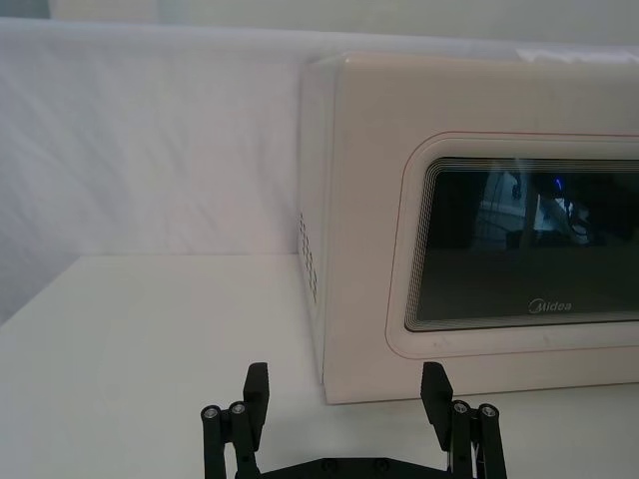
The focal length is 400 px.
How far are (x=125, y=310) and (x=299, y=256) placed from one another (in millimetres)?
233

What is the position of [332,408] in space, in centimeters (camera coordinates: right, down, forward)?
(0.8, 13.2, 30.7)

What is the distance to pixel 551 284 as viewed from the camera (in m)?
0.280

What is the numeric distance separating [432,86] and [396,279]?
11.8 centimetres

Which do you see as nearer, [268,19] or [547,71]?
[547,71]

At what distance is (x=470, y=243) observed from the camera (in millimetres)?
259

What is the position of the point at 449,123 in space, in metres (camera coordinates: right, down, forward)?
(0.069, -0.064, 0.216)

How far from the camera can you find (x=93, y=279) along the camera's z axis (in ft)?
1.592

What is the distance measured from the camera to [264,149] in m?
0.513

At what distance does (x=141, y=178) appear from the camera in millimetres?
513

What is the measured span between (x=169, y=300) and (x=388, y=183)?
0.324m

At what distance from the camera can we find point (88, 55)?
0.449 metres

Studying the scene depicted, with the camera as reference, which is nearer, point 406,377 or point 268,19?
point 406,377

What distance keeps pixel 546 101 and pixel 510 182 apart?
50 mm

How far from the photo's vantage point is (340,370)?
11.10 inches

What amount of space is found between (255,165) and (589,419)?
435 millimetres

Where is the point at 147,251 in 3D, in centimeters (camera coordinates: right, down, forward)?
(-24.6, 1.7, 55.4)

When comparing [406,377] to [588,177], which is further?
[406,377]

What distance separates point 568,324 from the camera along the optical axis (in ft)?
0.963

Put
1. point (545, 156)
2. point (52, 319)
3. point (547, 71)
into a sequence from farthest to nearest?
point (52, 319) → point (545, 156) → point (547, 71)

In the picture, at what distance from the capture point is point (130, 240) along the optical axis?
21.53 inches

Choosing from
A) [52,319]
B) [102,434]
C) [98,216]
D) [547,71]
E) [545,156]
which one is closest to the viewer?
[547,71]

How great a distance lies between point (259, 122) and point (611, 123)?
0.377 meters
